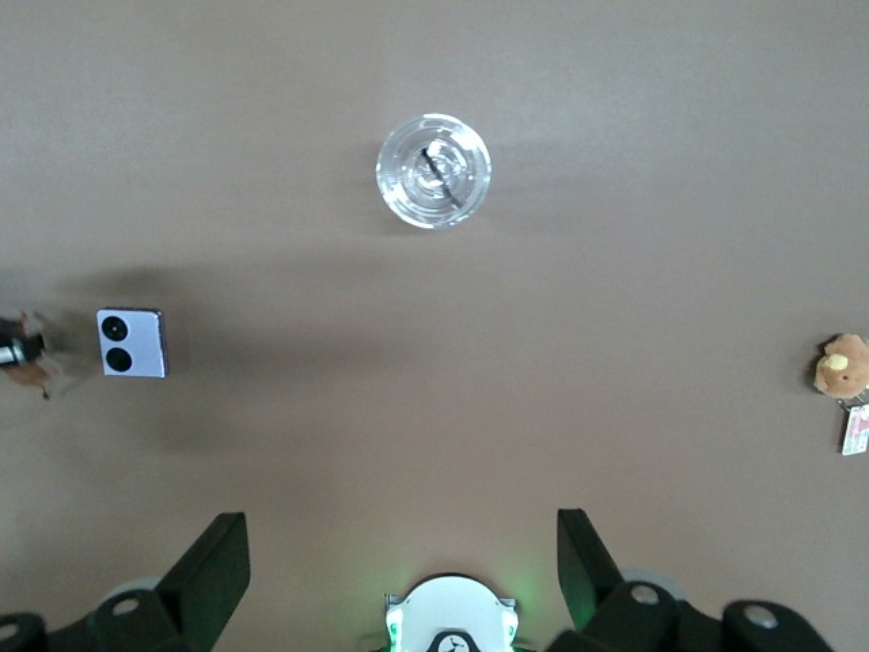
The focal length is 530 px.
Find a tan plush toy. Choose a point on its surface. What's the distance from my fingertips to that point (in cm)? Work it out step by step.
Where the fingertips would meet: pixel (403, 519), depth: about 16.4 cm
Tan plush toy: pixel (843, 370), depth: about 61.5 cm
Forward = object depth - fingertip depth = 61.5 - 16.4 = 45.1 cm
Right of the fingertips: about 49.1 cm
Down from the fingertips: about -1.0 cm
Distance = sqrt(forward^2 + right^2 + down^2) = sqrt(45.1^2 + 49.1^2 + (-1.0)^2) = 66.7 cm
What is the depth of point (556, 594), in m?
0.741
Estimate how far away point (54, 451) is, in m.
0.691
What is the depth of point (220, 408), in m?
0.670
